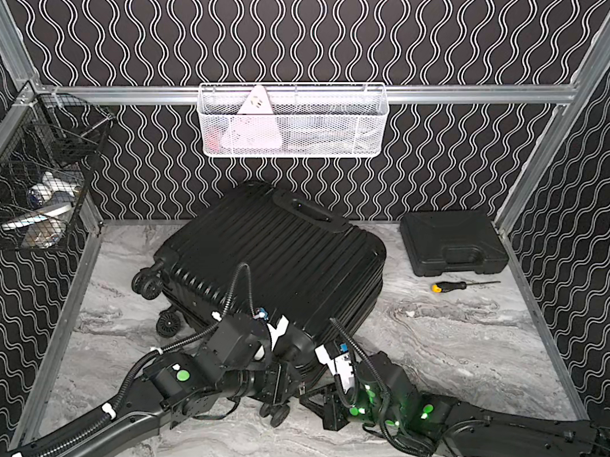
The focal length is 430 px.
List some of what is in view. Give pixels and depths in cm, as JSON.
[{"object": "yellow black screwdriver", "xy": [436, 287], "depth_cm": 106.4}, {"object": "pink triangle card", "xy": [255, 126], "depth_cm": 87.5}, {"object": "silver items in mesh basket", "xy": [48, 201], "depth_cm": 86.8}, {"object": "black plastic tool case", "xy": [434, 242], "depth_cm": 111.6}, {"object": "black wire mesh basket", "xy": [26, 196], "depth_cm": 85.9}]
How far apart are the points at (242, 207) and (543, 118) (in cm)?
73.8
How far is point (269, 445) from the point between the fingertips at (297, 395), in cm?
13.5
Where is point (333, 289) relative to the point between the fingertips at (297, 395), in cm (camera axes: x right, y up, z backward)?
6.7, 19.6, -0.8
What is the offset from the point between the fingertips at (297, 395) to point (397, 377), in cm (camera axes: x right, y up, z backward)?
13.7, 7.8, 17.5
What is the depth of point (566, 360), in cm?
100.2
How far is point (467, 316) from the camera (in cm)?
104.0
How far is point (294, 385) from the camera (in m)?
0.726
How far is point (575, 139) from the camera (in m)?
0.979
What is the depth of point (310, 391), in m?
0.768
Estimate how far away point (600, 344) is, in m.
0.877
